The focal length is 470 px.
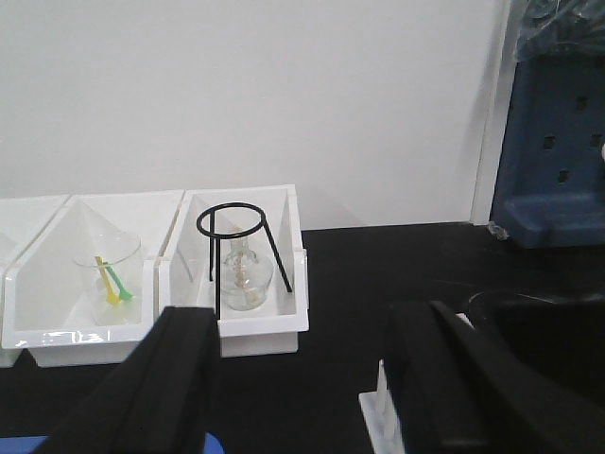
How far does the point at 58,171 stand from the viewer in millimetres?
707

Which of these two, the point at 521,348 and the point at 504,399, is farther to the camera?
the point at 521,348

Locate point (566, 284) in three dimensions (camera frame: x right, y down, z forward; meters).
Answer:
(0.350, 0.094, 0.628)

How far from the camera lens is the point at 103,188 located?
0.72 meters

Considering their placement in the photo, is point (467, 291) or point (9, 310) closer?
point (9, 310)

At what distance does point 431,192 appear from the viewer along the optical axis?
0.75 metres

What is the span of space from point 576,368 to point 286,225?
367 millimetres

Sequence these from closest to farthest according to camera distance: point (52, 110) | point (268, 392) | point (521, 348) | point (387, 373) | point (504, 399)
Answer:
point (504, 399) → point (387, 373) → point (268, 392) → point (521, 348) → point (52, 110)

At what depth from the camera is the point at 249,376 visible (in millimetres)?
509

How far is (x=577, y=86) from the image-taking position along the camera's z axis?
2.142 ft

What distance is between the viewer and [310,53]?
64.2 cm

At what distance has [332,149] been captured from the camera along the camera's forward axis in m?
0.71

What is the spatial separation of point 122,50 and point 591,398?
2.251ft

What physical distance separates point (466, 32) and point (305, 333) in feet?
1.49

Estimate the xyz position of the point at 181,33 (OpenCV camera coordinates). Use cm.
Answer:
(-16.2, -23.8, 62.2)

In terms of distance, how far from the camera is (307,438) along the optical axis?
1.456ft

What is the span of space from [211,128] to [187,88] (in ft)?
0.21

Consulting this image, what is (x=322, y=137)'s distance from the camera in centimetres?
70.1

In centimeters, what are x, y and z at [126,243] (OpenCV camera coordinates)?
(-22.6, 3.9, 60.0)

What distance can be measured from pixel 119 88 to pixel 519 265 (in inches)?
24.14

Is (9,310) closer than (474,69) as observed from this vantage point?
Yes

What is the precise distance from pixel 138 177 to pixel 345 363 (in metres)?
0.42

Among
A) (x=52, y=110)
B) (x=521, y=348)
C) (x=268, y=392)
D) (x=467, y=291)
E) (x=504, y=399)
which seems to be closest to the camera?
(x=504, y=399)
